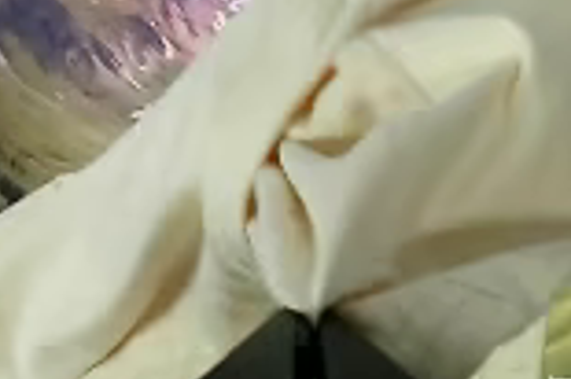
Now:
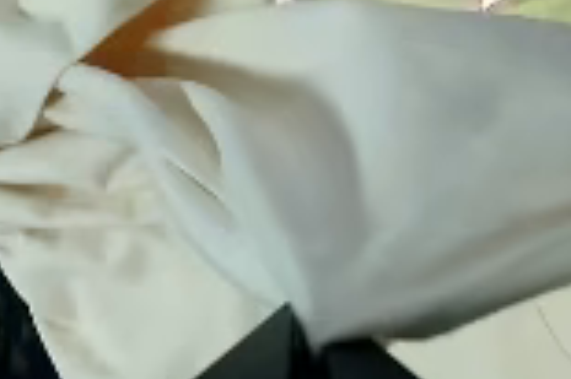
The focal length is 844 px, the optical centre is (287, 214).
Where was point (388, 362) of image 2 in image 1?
on the gripper
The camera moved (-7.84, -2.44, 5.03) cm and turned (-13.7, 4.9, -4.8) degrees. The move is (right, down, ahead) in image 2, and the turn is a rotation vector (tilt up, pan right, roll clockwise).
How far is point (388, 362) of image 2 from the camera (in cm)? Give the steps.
Same point in image 1: it moves with the camera, so can't triangulate
Depth ≈ 13.2 cm
